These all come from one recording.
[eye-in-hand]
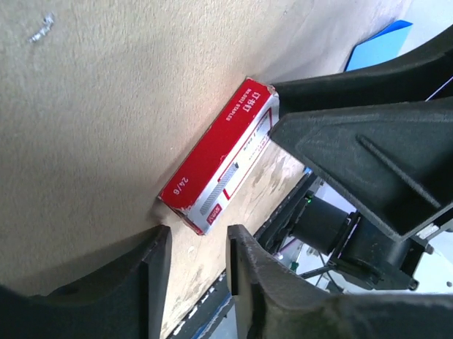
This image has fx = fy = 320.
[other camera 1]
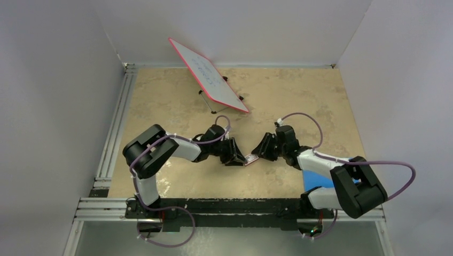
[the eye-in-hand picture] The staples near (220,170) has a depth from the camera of 13.4 cm.
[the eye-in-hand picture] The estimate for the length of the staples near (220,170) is 7.0 cm.
